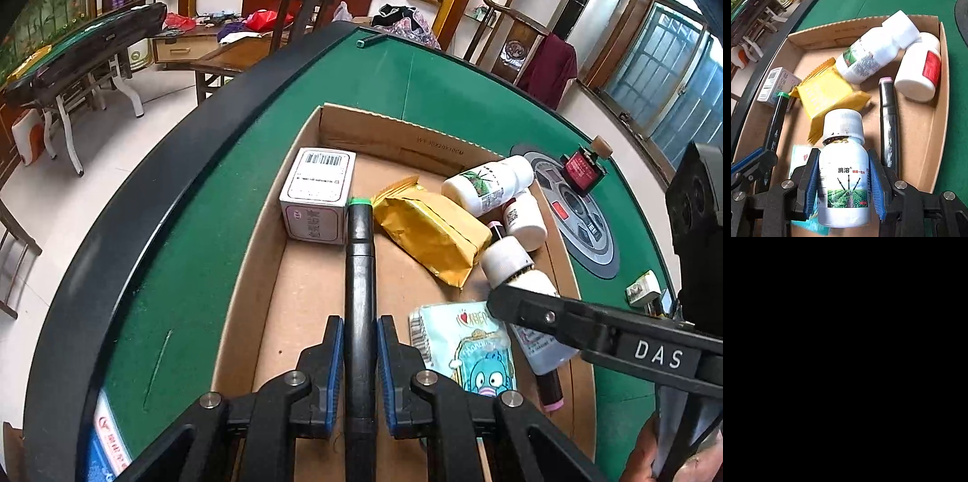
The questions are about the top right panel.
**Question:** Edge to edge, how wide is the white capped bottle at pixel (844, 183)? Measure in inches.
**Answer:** 1.2

